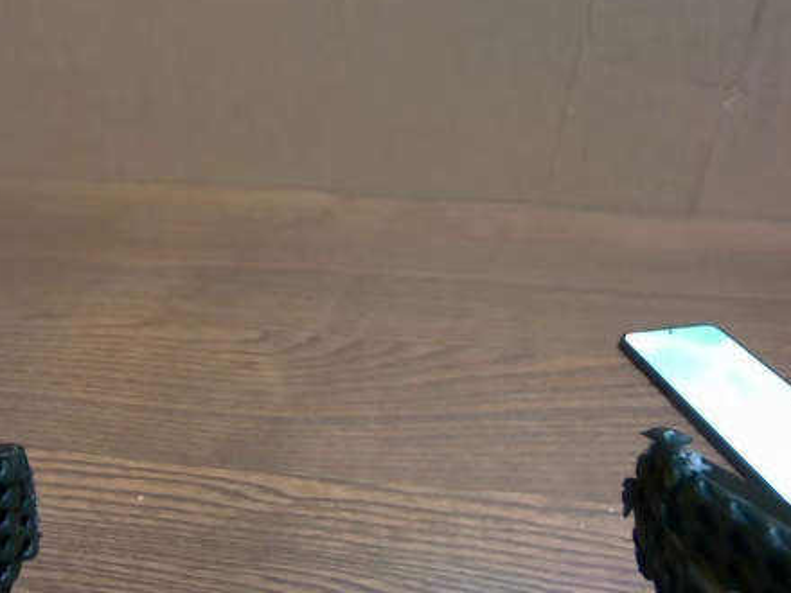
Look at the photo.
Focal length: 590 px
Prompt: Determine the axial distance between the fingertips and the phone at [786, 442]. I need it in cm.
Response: 17.1 cm

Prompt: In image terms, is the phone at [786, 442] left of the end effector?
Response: no

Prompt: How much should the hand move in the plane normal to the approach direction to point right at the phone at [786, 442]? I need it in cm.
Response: right: 25.5 cm; down: 15.0 cm

